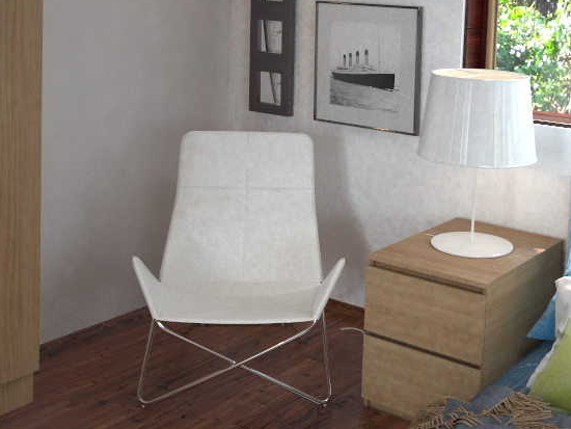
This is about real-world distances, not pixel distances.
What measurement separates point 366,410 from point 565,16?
154 centimetres

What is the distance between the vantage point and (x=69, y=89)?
3439 mm

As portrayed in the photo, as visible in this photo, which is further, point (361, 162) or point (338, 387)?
point (361, 162)

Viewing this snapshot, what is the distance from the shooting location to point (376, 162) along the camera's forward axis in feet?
12.1

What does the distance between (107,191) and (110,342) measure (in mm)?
568

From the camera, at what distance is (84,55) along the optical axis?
11.3 ft

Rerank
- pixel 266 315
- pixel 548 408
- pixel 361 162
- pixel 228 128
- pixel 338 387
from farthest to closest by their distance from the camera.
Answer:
1. pixel 228 128
2. pixel 361 162
3. pixel 338 387
4. pixel 266 315
5. pixel 548 408

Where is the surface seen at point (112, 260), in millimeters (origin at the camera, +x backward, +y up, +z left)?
(-3791, -171, 687)

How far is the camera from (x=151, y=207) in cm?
389

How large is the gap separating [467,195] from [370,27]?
2.49 ft

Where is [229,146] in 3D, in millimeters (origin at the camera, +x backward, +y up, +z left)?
(-3498, 258, 212)

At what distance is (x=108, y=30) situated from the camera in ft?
11.5

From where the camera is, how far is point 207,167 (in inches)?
138

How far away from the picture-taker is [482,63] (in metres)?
3.43

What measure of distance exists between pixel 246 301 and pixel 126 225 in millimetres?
790

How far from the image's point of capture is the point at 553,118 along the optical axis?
128 inches

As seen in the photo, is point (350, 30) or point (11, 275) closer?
point (11, 275)

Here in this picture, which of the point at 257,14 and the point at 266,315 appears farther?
the point at 257,14

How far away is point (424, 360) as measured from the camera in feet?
9.64

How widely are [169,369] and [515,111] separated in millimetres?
1530

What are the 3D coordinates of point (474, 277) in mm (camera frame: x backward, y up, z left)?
(-2796, -191, -576)

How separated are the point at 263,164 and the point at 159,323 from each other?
81 cm

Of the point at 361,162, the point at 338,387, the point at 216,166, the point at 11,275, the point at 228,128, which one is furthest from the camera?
the point at 228,128
